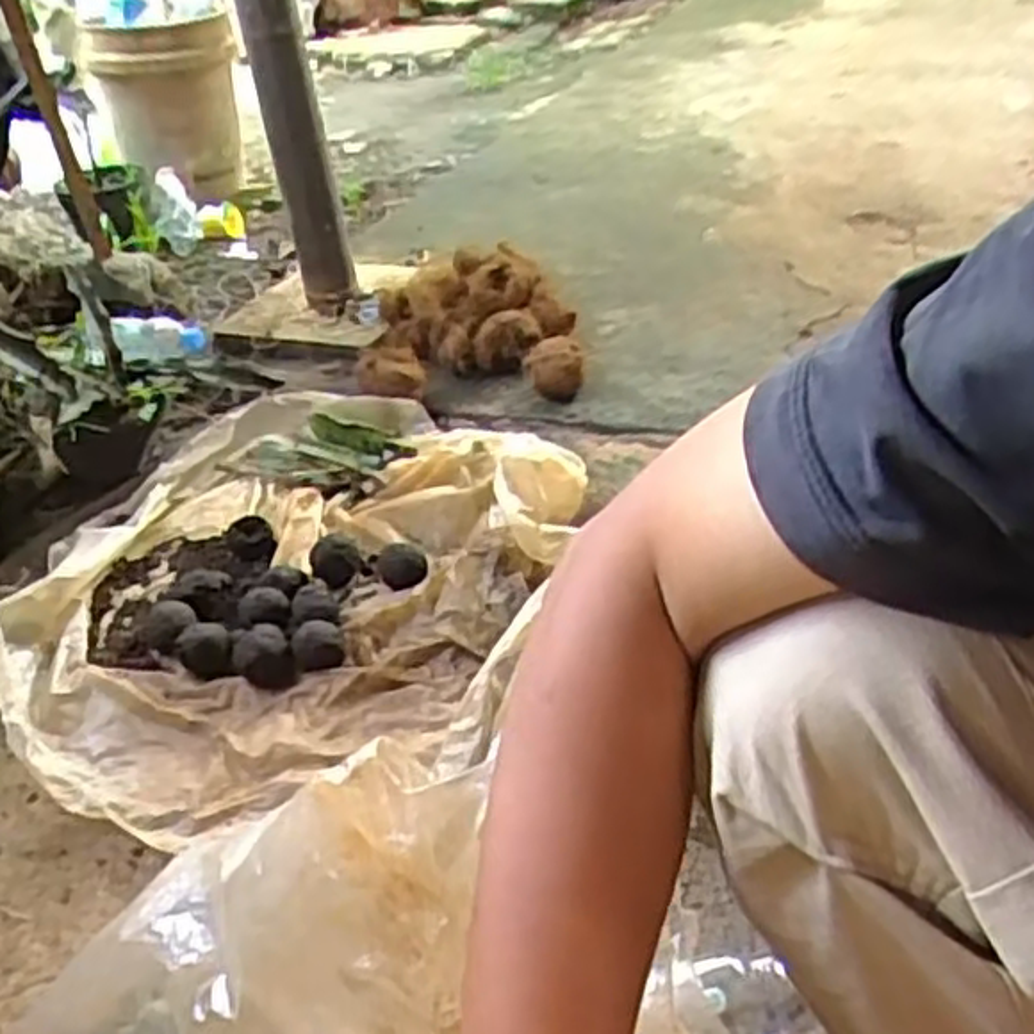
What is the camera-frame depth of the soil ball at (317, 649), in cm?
102.2
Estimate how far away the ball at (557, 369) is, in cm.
140.6
